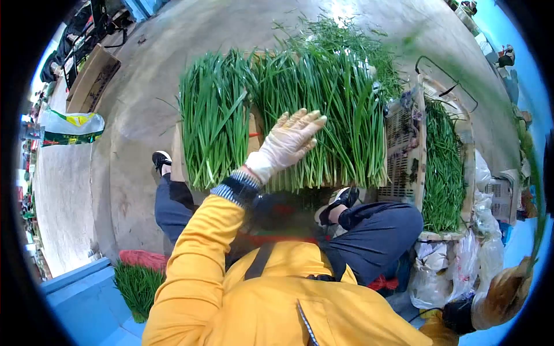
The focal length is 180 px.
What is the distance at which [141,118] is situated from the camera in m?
0.77

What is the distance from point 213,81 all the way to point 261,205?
545 mm

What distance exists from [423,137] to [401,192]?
235 millimetres

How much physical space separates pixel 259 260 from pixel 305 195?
497mm

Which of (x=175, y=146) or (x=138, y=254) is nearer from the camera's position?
(x=175, y=146)

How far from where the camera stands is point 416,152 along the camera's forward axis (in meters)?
0.52

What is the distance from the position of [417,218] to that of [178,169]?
669 mm

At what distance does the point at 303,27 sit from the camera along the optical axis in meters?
0.88

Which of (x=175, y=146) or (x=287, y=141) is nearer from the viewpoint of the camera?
(x=287, y=141)

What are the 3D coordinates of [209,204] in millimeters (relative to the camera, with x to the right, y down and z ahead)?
(-133, 53, 277)

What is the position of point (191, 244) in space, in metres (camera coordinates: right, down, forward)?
(-0.146, 0.108, 0.224)

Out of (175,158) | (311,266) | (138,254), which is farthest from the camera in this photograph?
(138,254)

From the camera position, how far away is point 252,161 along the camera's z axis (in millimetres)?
328

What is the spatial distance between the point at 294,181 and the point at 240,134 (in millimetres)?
175

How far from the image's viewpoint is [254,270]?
295mm

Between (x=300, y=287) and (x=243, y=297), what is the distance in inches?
2.99

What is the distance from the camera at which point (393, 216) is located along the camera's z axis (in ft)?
1.36

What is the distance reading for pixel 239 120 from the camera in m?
0.42

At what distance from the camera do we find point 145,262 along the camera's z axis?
27.39 inches

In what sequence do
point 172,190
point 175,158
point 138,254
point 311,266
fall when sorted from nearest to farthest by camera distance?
point 311,266, point 175,158, point 172,190, point 138,254

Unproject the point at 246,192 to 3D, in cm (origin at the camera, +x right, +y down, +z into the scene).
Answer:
(-7.5, 3.5, 30.6)

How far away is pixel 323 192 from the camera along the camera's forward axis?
0.81 meters
